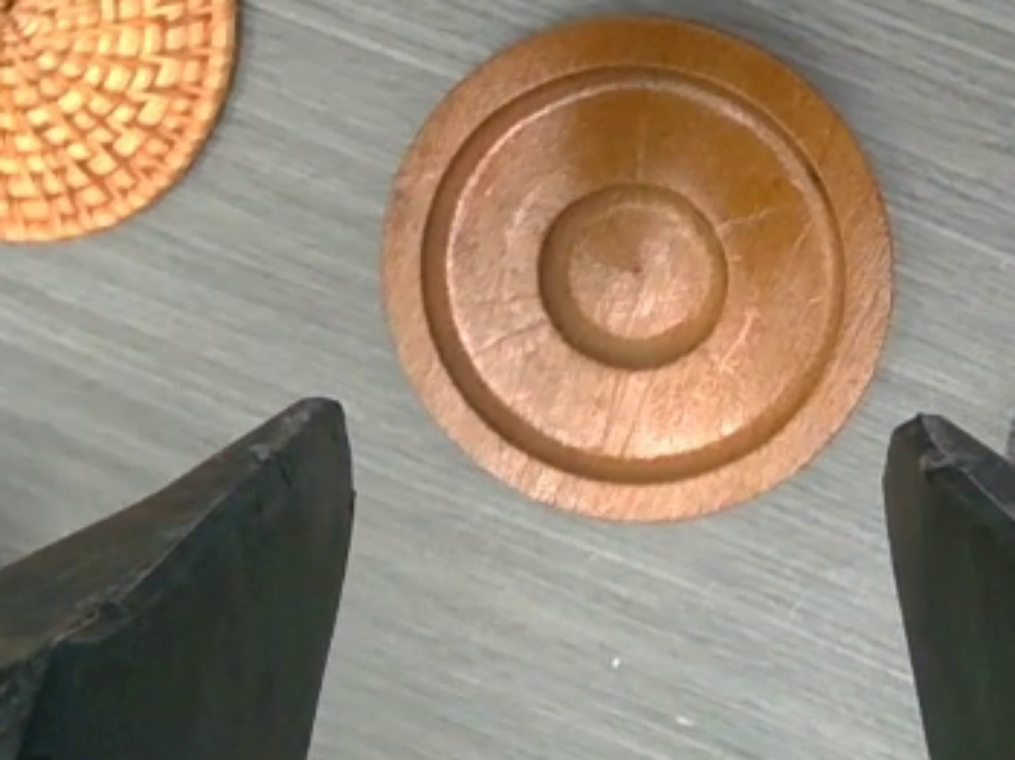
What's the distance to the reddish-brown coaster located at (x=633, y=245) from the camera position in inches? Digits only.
10.6

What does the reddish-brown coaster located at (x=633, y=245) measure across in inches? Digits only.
4.3

